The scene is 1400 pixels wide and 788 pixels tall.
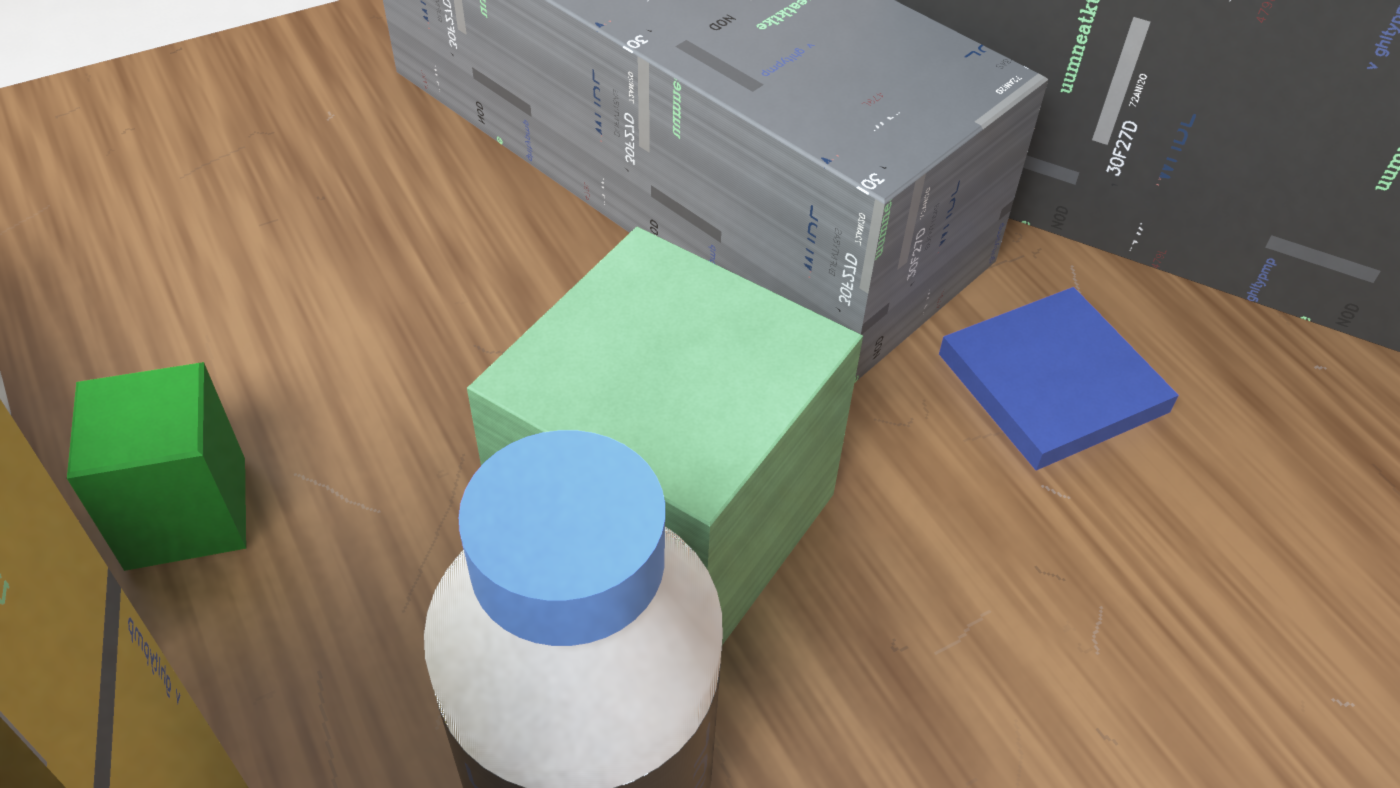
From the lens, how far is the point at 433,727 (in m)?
0.273

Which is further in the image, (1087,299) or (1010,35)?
(1087,299)

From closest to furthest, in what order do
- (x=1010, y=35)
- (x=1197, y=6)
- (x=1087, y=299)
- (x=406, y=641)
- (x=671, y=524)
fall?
(x=671, y=524)
(x=406, y=641)
(x=1197, y=6)
(x=1010, y=35)
(x=1087, y=299)

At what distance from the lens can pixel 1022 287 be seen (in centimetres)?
36.6

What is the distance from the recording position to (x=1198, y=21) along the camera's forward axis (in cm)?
31.4

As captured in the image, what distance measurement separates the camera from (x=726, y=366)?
10.32 inches

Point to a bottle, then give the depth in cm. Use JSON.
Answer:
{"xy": [574, 626], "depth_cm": 17.7}

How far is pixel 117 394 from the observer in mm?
280

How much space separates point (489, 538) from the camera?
0.177 metres

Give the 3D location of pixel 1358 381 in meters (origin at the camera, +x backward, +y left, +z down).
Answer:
(-0.345, -0.184, -0.004)

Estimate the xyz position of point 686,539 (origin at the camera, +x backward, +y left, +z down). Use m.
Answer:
(-0.245, 0.003, 0.029)

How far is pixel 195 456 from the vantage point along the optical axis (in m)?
0.271

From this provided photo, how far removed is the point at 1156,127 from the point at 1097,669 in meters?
0.151

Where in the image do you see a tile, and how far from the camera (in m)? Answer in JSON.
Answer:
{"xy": [1056, 377], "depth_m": 0.334}

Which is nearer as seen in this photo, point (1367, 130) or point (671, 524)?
point (671, 524)

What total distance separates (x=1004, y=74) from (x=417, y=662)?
20.7cm

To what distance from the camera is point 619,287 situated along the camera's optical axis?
0.906 feet

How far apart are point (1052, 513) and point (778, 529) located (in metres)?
0.078

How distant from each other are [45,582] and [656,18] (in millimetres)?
235
